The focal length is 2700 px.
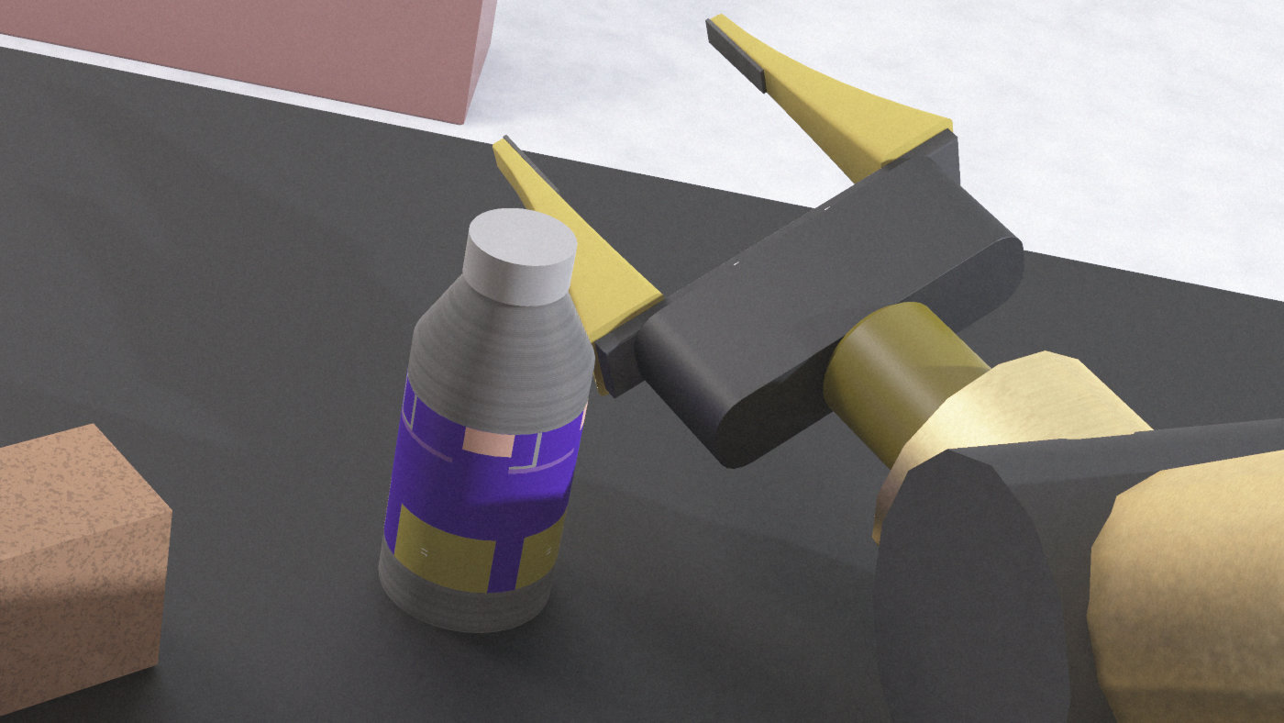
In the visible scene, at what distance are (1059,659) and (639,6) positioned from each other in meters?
2.042

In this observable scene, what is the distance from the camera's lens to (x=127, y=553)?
2.350ft

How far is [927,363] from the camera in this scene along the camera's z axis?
30.42 inches

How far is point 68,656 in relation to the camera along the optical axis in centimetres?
72.3

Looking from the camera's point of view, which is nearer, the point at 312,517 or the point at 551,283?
the point at 551,283

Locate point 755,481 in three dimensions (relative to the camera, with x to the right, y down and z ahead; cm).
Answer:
(3.7, 3.9, 87.1)

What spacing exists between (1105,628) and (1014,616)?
3.5 cm

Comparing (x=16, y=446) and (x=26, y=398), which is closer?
(x=16, y=446)

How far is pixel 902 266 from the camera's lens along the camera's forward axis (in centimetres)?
80.3

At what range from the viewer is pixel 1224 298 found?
3.361ft

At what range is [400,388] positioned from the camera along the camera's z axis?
2.888ft

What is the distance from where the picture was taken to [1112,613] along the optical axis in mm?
652

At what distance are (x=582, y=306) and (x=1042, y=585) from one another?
19.6 centimetres

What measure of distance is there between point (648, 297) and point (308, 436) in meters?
0.122

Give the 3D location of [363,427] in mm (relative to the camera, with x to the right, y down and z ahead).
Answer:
(-89, 21, 859)

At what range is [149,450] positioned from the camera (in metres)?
0.830

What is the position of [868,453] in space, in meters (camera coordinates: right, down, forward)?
(0.075, 0.031, 0.895)

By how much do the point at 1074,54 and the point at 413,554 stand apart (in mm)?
2067

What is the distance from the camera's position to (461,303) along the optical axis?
2.433 feet

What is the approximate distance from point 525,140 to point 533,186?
1.549m
